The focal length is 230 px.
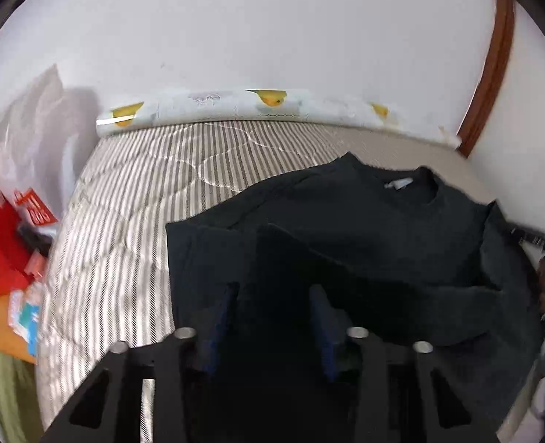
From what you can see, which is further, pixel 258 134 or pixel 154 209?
pixel 258 134

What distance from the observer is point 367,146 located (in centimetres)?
35.8

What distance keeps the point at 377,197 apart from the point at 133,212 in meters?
0.280

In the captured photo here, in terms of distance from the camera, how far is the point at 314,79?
0.362 meters

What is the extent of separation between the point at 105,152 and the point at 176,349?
33.0 centimetres

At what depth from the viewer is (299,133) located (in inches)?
13.58

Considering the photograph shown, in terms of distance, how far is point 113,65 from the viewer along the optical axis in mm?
236

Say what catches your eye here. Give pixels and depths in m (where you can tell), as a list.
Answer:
- white shopping bag (28, 142)
- black knit sweater (366, 234): 0.218 m
- striped mattress (145, 197): 0.212 m

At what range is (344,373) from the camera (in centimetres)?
6.1

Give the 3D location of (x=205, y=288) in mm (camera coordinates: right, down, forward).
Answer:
(-48, 47, 149)

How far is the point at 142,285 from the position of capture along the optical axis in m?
0.151

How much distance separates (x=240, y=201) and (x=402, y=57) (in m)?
0.485

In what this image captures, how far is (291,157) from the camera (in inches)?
11.51

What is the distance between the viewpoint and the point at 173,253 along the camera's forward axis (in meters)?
0.167

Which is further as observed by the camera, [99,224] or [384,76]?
[384,76]

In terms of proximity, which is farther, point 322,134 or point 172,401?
point 322,134

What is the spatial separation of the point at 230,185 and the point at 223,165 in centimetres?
3.9

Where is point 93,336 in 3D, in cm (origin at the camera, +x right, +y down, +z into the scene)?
(-13.7, 8.6, 11.4)
